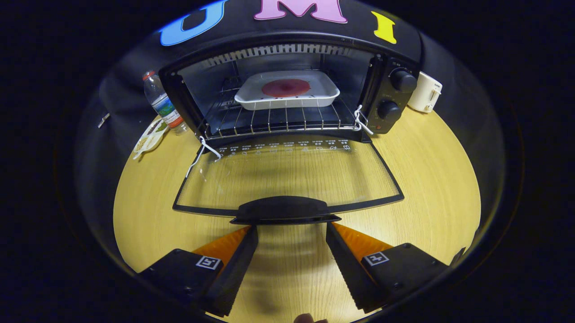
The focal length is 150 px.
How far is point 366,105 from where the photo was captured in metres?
0.18

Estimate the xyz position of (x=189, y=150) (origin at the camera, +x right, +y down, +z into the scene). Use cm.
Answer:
(-21.2, -3.9, 25.0)

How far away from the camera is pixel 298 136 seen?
0.817 ft

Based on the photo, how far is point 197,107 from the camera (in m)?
0.17

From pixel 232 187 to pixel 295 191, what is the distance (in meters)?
0.09

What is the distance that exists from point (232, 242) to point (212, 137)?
17.9 cm

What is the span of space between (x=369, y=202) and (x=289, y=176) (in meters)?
0.12

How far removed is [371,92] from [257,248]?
0.28 metres

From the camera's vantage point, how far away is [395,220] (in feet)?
0.52

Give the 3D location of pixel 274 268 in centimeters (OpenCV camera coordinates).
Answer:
(-2.1, 14.2, 13.7)

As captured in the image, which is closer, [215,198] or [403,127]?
[215,198]

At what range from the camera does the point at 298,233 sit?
0.16m

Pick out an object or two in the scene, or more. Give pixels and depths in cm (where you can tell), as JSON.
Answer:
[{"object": "oven", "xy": [382, 94], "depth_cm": 15.4}, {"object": "lowered door", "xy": [288, 175], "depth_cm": 20.9}, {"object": "cream-white appliance", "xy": [426, 93]}, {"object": "pale yellow wood-grain worktop", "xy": [427, 179]}, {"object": "clear plastic bottle", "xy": [161, 101]}, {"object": "flat printed packet", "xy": [150, 136]}]

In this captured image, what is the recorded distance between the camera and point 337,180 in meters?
0.20

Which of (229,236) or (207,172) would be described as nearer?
(229,236)

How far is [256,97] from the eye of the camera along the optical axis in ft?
0.63

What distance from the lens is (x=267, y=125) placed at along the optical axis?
203 mm
